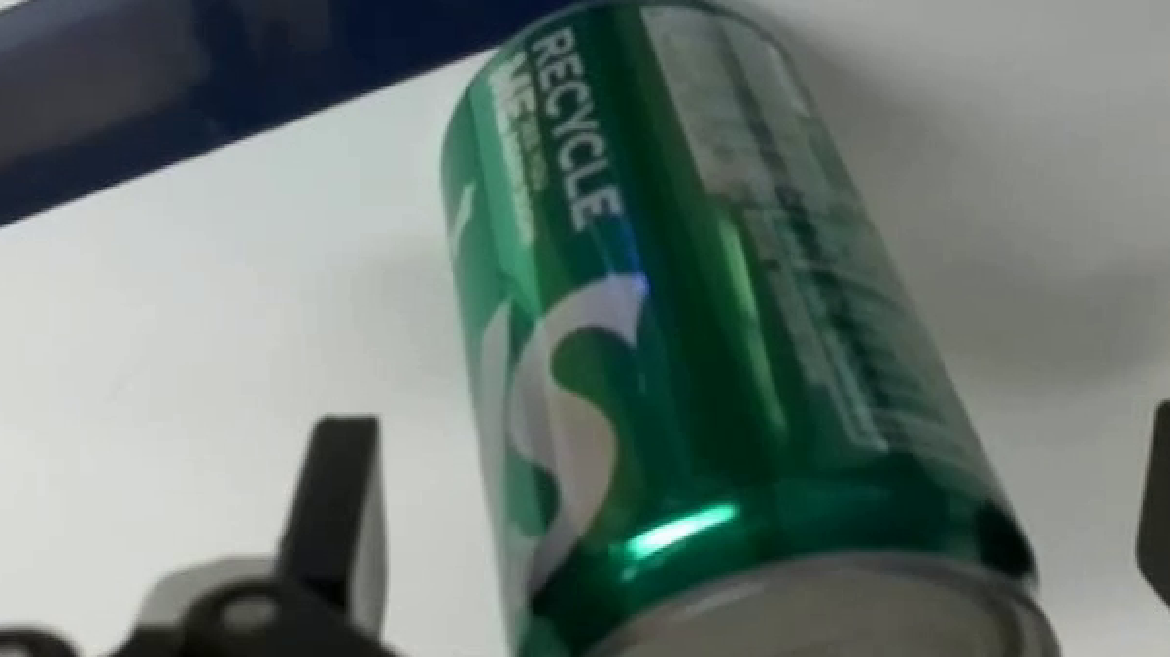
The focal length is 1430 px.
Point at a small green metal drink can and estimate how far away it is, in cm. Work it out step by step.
Position in the image: (718, 341)
Endpoints: (478, 431), (944, 362)
Size in the image = √((944 - 478)² + (431 - 362)²) = 471 px
True size ≈ 5.4 cm
Distance = focal length × true size / size in the image = 1430 × 5.4 / 471 = 16.4 cm
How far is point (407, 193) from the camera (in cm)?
22.0
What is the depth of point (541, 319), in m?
0.17
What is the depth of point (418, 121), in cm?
21.3
